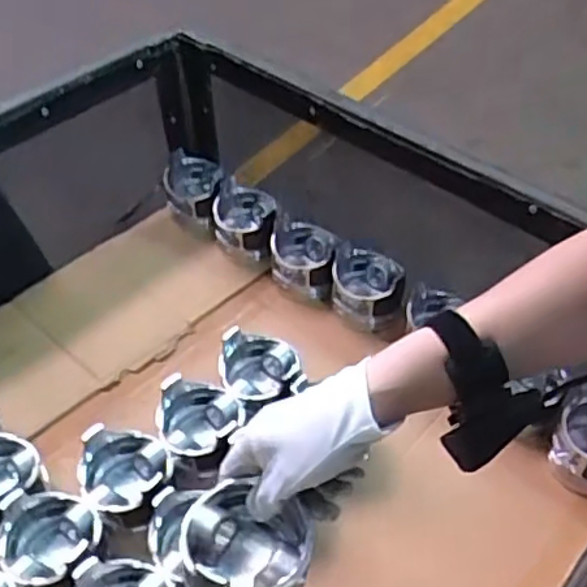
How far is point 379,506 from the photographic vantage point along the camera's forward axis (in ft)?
2.287

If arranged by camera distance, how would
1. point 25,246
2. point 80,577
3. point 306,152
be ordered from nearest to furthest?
point 80,577 < point 25,246 < point 306,152

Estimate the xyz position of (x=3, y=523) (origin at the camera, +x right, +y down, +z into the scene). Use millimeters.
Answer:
(-246, 196, 619)

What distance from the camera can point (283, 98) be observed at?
33.95 inches

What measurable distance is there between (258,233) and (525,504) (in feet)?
1.503

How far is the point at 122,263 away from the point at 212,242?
123mm

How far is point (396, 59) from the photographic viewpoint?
221.5 cm

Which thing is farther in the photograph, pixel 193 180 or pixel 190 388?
pixel 193 180

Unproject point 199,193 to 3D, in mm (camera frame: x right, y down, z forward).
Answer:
(-130, -139, 1049)

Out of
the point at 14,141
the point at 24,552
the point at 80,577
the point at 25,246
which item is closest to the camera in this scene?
the point at 80,577

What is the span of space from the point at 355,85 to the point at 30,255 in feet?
4.626

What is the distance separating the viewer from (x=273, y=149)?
5.789 feet

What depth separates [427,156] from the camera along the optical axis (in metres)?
0.771

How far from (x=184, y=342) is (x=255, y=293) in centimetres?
11.8

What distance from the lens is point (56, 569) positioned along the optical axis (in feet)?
2.125

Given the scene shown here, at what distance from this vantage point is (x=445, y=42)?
2284mm

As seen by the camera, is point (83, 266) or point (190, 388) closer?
point (190, 388)

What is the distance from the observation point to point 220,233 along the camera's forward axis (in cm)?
96.3

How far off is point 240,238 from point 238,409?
0.266 m

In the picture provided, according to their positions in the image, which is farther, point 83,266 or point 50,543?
point 83,266

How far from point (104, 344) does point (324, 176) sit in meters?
1.165

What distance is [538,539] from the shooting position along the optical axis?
68.1 cm

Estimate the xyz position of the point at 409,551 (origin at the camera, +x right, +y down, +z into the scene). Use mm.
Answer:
(111, 246, 672)
